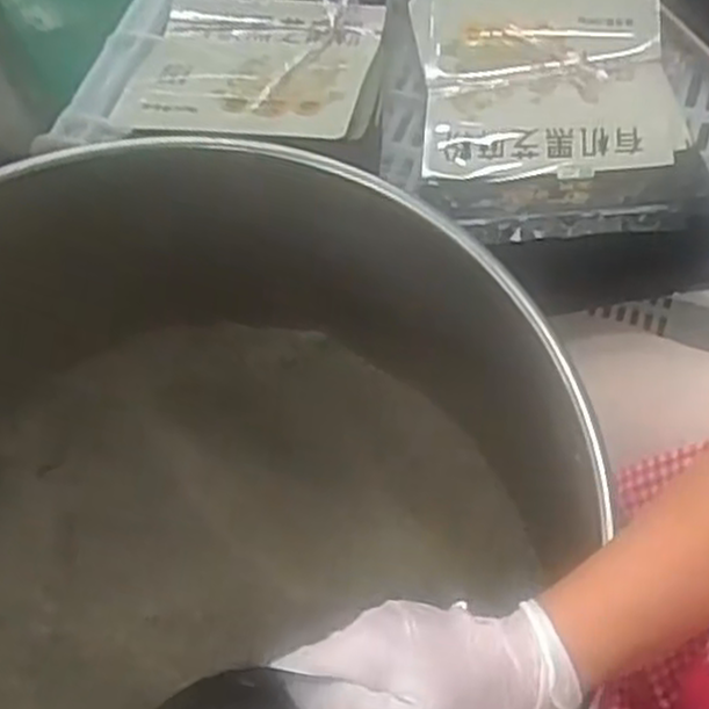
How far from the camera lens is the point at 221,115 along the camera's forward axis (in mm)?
671

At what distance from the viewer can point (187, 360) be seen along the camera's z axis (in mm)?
775

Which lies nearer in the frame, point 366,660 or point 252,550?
point 366,660

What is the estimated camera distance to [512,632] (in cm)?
38.3

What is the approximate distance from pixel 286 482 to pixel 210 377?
4.31 inches

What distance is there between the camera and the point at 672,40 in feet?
2.319

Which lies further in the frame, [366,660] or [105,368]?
[105,368]

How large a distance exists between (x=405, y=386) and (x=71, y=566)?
30.8cm

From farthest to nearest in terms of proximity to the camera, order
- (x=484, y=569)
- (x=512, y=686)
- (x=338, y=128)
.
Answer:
1. (x=484, y=569)
2. (x=338, y=128)
3. (x=512, y=686)

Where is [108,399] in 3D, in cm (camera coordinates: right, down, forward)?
(-20.4, 3.9, 77.2)

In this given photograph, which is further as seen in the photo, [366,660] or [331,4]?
[331,4]

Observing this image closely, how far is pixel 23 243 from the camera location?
75.6cm

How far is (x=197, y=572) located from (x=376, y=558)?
148 millimetres

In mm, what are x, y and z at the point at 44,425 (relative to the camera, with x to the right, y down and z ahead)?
(-255, 60, 771)

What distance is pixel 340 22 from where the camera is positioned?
2.454ft

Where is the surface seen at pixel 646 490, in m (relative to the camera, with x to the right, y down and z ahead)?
(0.192, 0.089, 0.571)

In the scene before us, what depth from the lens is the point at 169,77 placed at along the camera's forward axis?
719 millimetres

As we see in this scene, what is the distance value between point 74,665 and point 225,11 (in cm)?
53.3

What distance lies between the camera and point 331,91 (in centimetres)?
68.1

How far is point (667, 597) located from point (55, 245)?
575 millimetres

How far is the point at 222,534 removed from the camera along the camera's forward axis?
0.763 metres

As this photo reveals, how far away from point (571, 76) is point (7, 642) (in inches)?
24.23

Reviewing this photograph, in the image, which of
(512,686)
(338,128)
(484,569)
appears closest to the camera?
(512,686)
